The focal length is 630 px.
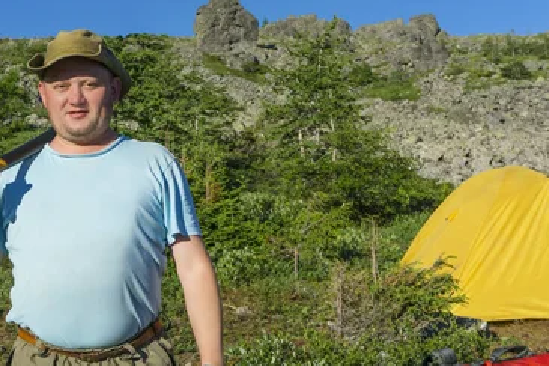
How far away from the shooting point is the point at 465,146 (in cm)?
2428

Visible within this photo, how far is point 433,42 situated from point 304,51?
144 feet

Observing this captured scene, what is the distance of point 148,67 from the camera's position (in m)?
17.9

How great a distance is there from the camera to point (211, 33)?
60.0 metres

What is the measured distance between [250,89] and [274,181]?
66.7ft

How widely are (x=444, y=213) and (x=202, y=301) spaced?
8.76 metres

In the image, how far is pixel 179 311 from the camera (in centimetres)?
858

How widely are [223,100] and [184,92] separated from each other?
1.51m

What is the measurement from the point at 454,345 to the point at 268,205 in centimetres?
860

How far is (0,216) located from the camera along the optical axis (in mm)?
2445

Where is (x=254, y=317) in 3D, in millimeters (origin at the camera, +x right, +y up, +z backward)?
(-276, -1835, -8748)

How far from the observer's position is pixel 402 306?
24.8ft

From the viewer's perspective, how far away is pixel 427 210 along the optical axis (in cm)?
1705

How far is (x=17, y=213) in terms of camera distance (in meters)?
2.41

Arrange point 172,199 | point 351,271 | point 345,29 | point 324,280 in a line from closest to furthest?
point 172,199
point 351,271
point 324,280
point 345,29

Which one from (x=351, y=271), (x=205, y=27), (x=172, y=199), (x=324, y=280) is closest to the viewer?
(x=172, y=199)

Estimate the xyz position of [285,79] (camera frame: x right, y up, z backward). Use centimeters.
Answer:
(29, 297, -1812)

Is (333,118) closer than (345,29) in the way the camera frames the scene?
Yes

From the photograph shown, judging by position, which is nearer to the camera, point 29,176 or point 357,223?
point 29,176

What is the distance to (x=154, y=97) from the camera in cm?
1672

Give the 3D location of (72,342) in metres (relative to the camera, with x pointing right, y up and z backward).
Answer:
(-0.77, -0.61, -2.38)

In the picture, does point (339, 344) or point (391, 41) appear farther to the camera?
point (391, 41)

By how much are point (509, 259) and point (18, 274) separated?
8.13 meters
